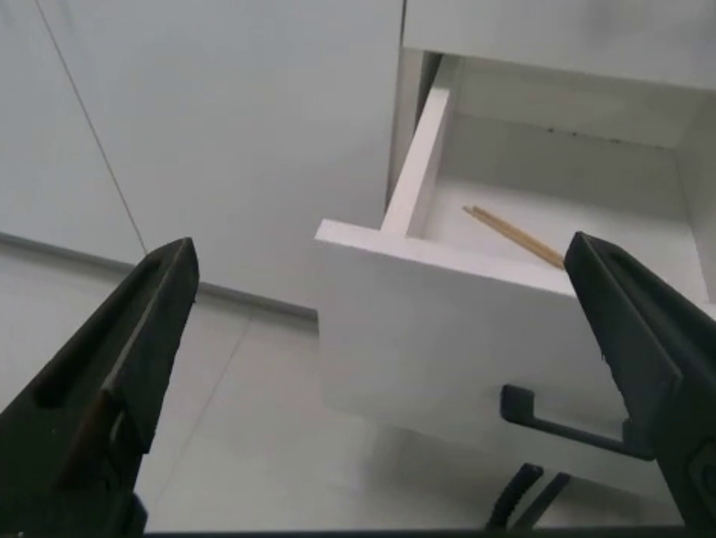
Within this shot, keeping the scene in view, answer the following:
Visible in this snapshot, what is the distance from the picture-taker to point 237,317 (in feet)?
2.747

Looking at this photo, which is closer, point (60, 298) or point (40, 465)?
point (40, 465)

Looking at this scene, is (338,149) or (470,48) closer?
(470,48)

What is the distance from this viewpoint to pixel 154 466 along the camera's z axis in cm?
68.4

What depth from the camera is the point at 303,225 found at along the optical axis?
0.624m

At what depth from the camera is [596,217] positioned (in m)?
0.548

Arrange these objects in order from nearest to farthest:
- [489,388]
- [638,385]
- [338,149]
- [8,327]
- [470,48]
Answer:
[638,385] < [489,388] < [470,48] < [338,149] < [8,327]

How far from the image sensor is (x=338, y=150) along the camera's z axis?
0.527 m

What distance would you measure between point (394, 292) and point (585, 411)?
0.154 meters

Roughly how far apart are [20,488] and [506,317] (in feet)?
0.836

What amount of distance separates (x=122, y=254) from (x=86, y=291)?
16.2 cm

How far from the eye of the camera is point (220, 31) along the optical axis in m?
0.459

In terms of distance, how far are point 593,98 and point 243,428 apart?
25.28 inches

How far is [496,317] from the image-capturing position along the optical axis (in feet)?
0.937

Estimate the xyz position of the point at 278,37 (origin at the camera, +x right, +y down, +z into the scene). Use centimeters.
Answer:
(-7.3, -21.0, 45.0)

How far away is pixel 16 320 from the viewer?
2.722ft

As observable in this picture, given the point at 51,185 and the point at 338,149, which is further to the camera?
the point at 51,185

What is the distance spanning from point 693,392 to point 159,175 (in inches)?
25.08

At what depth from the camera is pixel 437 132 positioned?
0.416 metres

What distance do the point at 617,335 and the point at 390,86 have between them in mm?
394

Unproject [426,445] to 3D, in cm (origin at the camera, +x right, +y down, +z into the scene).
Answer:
(9.8, 25.9, 72.5)

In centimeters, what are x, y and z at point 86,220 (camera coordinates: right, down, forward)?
(-41.2, -7.3, 73.6)

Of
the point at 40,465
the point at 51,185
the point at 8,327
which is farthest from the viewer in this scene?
the point at 8,327
